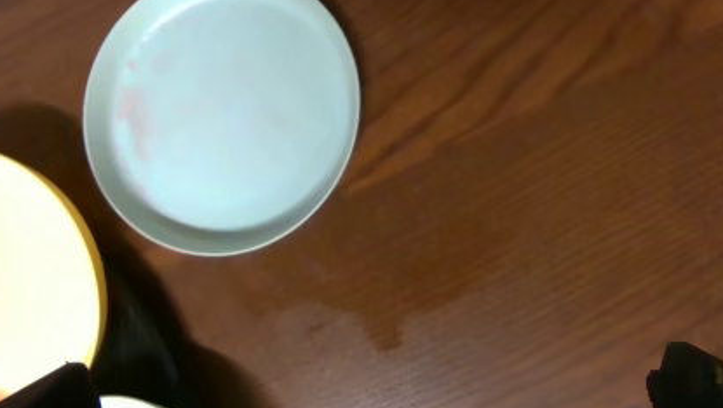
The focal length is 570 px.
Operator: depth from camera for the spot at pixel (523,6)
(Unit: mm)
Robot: 344 millimetres.
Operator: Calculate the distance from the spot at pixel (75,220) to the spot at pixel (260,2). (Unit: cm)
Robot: 17.9 centimetres.
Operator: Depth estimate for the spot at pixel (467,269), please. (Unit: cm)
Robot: 34.2 centimetres.
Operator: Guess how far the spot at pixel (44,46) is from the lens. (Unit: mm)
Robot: 400 millimetres.
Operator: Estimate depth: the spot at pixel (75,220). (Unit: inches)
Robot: 13.5 inches.
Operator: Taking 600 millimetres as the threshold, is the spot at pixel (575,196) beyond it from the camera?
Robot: No.
